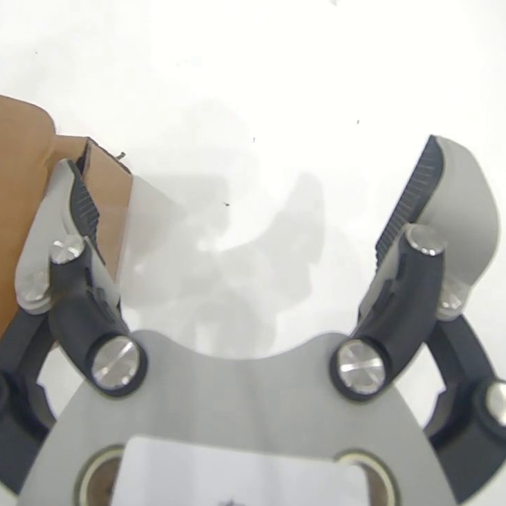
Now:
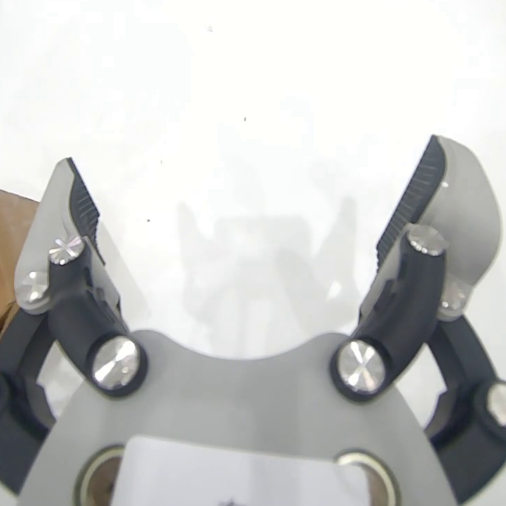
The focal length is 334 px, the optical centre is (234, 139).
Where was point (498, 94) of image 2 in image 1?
out of view
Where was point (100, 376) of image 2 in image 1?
on the gripper
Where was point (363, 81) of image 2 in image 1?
[484, 124]
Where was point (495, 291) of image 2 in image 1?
out of view
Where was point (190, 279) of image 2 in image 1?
[267, 288]
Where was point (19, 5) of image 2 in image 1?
out of view
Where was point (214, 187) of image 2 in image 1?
[312, 190]
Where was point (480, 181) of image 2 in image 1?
on the gripper
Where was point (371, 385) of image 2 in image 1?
on the gripper
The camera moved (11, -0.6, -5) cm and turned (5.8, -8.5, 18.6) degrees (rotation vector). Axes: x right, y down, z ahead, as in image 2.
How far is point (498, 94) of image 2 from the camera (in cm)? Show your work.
Same point in image 1: out of view, so can't triangulate
Estimated depth ≈ 25.2 cm
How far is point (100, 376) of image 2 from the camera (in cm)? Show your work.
Same point in image 1: it moves with the camera, so can't triangulate
Estimated depth ≈ 5.3 cm
